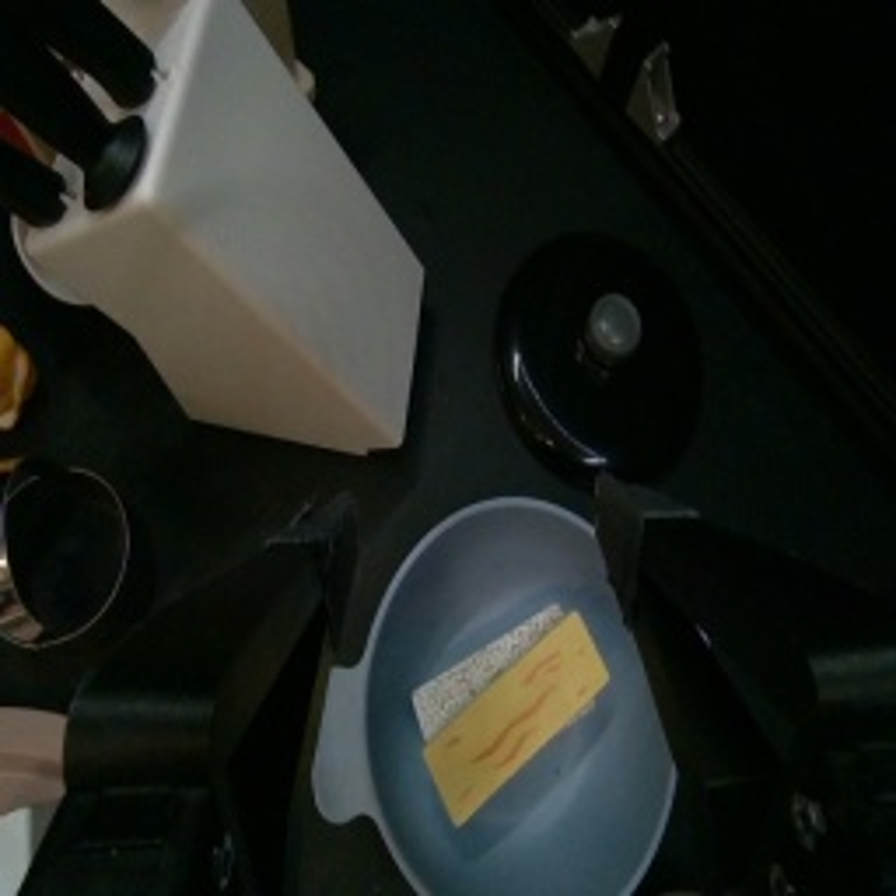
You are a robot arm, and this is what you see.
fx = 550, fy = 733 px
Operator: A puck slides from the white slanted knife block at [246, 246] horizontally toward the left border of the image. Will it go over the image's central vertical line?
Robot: no
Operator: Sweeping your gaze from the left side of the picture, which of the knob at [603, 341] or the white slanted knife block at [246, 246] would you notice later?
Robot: the knob
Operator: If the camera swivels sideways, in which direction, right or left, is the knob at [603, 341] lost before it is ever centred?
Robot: left
